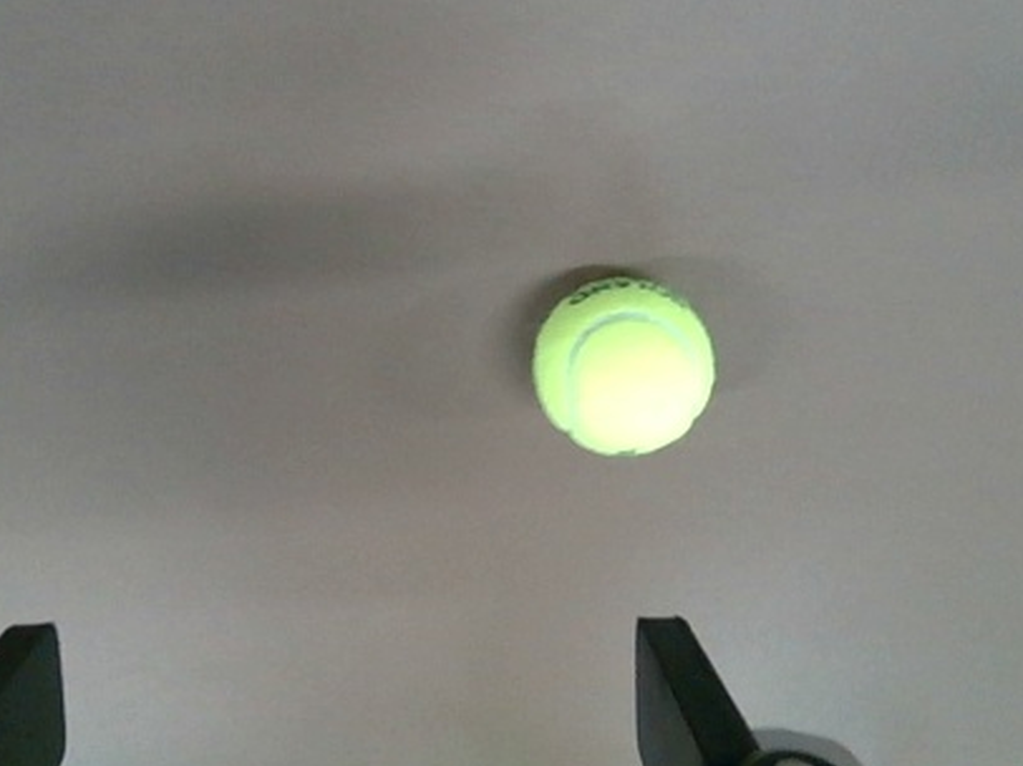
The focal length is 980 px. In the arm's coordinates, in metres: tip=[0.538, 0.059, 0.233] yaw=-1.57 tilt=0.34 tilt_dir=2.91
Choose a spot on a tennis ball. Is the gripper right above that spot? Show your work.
Tennis ball: at (623, 366)
Where the gripper would land: (429, 169)
Error right in the image: about 0.073 m
Error up in the image: about -0.055 m
Image right, in the arm's axes = (cos(yaw), sin(yaw)) = (cos(-1.57), sin(-1.57)) = (0.001, -1.000)
Image up, in the arm's axes = (-sin(yaw), cos(yaw)) = (1.000, 0.001)
Move = error right * image right + error up * image up = 0.073 * (0.001, -1.000) + (-0.055) * (1.000, 0.001) = (-0.055, -0.073) m
Target = tip + move = (0.538, 0.059) + (-0.055, -0.073) = (0.483, -0.014) m
Length of the move = sqrt((-0.055)^2 + (-0.073)^2) = 0.091 m
Lined up (within 0.02 m)? 0.091 >= 0.02, so no
